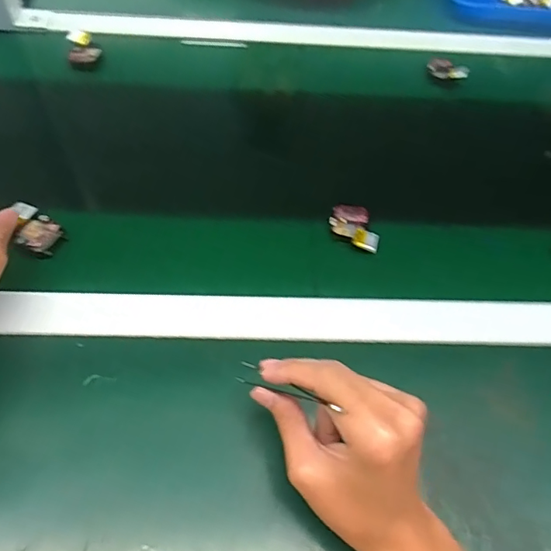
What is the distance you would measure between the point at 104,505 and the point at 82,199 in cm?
55.0

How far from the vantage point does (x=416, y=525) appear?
0.297m

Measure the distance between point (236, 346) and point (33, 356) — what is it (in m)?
0.163

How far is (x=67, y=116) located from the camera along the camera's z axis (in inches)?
28.53

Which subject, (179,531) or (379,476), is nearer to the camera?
(379,476)

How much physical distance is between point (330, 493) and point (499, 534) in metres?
0.152

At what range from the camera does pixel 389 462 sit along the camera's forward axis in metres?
0.271

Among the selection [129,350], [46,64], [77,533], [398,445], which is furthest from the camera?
[46,64]

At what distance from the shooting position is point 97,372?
0.396 metres

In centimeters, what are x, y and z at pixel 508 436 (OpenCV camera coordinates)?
(18.6, 12.9, 39.4)

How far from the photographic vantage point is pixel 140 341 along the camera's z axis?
1.356 feet

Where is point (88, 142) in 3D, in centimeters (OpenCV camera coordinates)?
(-28.6, -20.3, 75.3)

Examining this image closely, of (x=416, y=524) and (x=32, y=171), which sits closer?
(x=416, y=524)

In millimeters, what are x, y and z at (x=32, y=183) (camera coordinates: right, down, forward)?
(-365, -139, 743)

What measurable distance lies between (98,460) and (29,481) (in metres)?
0.048

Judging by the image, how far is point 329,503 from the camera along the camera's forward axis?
0.292m

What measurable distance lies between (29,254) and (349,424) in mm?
336

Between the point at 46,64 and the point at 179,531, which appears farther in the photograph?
the point at 46,64

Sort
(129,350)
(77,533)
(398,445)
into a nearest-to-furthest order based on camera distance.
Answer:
(398,445)
(77,533)
(129,350)

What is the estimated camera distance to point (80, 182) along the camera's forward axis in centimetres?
77.1

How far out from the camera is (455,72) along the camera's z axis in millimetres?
624

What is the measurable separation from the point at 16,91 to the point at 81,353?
1.529ft

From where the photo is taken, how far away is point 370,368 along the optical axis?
42.6 cm
